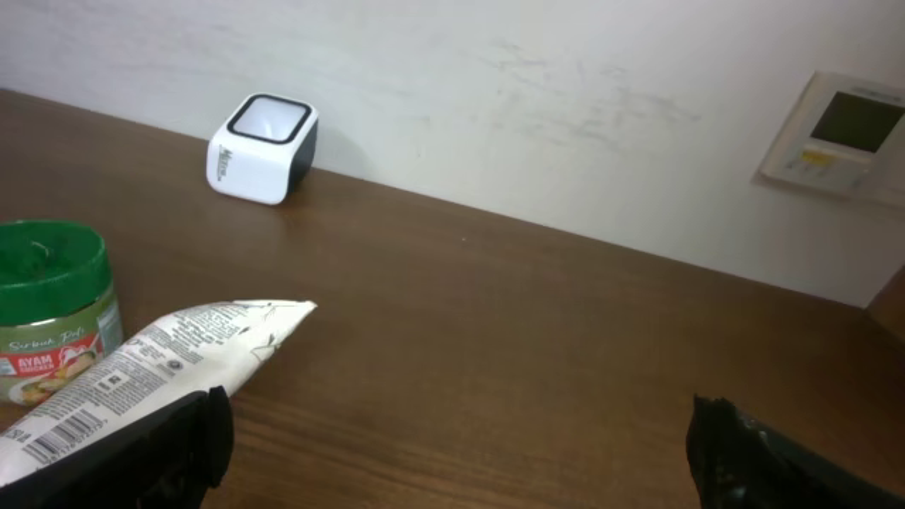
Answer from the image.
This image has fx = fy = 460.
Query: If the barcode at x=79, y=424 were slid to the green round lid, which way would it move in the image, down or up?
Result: up
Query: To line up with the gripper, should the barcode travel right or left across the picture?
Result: right
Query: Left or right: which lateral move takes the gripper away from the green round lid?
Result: right
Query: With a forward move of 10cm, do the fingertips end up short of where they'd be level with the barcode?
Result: No.
